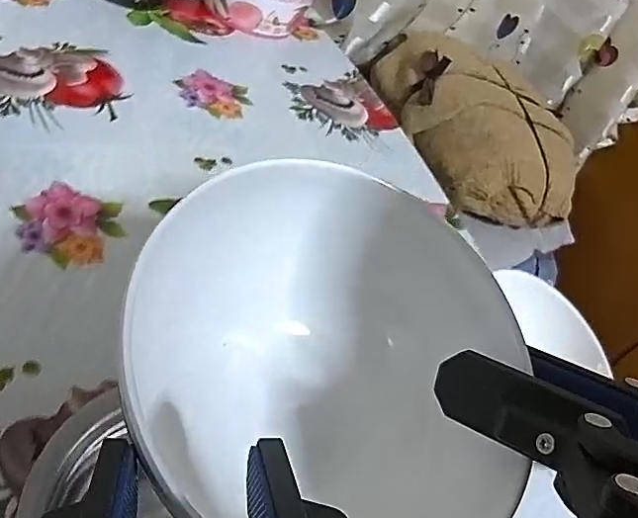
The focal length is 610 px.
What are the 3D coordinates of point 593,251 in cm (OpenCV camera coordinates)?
(49.4, -2.0, 100.9)

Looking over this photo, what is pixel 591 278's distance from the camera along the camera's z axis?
1.02 m

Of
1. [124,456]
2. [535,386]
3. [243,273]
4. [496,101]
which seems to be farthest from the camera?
[496,101]

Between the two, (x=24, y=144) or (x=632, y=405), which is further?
(x=24, y=144)

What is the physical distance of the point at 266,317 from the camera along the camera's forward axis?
0.18m

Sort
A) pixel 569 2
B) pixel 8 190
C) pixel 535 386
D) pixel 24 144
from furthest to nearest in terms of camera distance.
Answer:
1. pixel 569 2
2. pixel 24 144
3. pixel 8 190
4. pixel 535 386

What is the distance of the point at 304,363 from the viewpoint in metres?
0.18

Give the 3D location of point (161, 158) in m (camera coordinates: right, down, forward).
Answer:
(-0.090, -0.059, 0.343)

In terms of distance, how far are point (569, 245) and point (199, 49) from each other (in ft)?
2.72

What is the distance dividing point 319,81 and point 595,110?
58.9 cm

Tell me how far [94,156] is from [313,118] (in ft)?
0.60

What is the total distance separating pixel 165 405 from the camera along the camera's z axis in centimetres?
13.5

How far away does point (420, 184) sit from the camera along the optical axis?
1.467ft

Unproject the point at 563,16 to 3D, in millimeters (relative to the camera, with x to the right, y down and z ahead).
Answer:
(391, -369, 834)

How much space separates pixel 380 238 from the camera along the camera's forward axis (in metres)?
0.18

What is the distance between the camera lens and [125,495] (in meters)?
0.09

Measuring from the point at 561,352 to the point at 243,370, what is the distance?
0.23m

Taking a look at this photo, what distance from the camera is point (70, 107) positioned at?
13.24 inches

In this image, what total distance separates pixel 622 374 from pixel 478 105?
22.94 inches

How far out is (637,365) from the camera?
0.94 meters

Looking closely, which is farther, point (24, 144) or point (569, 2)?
point (569, 2)

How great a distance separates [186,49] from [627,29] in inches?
27.59

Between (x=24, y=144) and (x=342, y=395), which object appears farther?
(x=24, y=144)
